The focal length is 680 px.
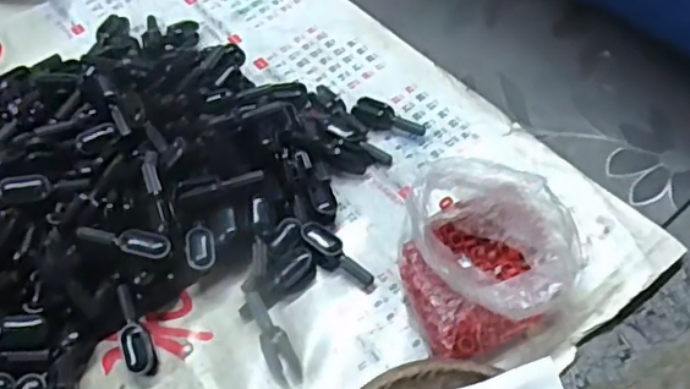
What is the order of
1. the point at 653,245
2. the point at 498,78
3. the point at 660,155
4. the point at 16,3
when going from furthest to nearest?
the point at 16,3 > the point at 498,78 > the point at 660,155 > the point at 653,245

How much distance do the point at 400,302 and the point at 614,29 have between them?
8.81 inches

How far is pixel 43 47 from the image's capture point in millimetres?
446

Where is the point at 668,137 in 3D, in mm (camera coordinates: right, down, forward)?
(175, -31, 370)

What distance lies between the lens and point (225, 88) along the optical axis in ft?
1.249

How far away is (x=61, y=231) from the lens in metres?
0.324

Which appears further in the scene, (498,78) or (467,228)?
(498,78)

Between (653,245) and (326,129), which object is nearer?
(653,245)

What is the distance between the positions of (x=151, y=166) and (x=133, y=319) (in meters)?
0.076

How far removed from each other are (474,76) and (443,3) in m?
0.069

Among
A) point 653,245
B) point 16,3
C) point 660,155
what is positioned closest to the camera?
point 653,245

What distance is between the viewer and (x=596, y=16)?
1.386ft

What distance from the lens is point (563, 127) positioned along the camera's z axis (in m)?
0.378

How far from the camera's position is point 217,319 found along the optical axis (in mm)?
326

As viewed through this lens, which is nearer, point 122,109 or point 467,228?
point 467,228

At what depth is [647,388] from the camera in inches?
11.59

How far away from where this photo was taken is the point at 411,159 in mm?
373

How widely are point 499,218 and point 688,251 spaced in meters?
0.091

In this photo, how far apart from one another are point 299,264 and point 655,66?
0.788 feet

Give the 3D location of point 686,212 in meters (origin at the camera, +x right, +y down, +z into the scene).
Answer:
(0.171, 0.009, 0.341)

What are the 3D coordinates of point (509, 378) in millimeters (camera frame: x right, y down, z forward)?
(68, 76, 280)

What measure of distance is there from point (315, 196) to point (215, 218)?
0.171ft

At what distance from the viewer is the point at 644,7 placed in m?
0.393
